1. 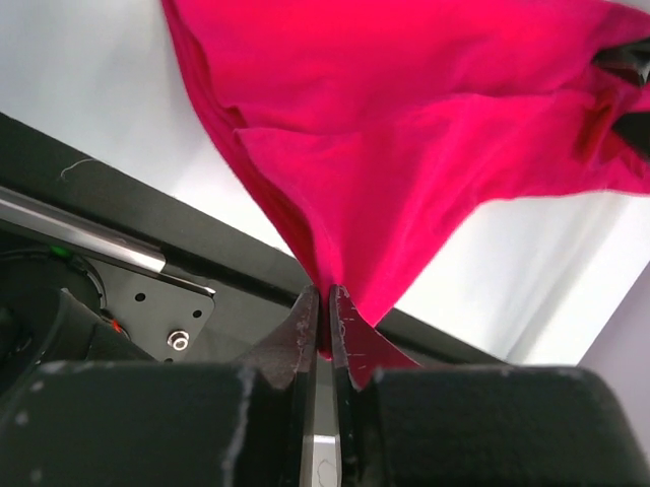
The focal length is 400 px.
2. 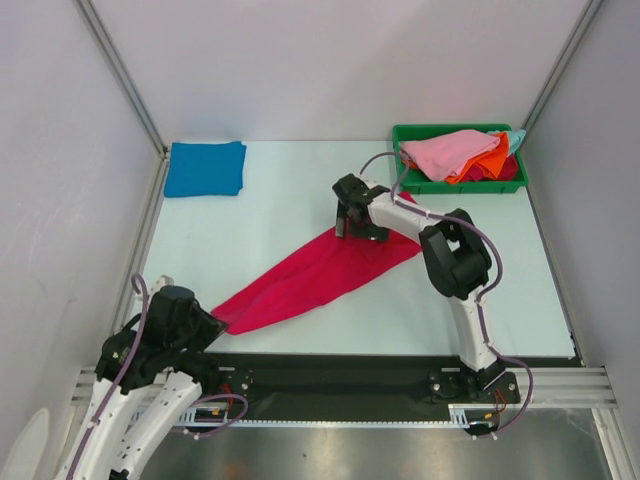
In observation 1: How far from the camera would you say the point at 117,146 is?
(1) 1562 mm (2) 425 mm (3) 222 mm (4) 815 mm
(3) 222 mm
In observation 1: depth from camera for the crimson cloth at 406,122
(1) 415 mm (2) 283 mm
(2) 283 mm
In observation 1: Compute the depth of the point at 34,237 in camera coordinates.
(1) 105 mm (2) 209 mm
(2) 209 mm
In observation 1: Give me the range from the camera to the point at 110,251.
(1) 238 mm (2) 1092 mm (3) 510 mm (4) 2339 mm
(1) 238 mm
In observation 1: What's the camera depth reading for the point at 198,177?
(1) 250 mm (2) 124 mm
(1) 250 mm
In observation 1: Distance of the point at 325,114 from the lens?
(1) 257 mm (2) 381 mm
(1) 257 mm
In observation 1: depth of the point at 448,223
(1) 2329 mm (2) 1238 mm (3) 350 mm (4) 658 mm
(3) 350 mm
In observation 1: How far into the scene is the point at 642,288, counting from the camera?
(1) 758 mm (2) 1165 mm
(1) 758 mm
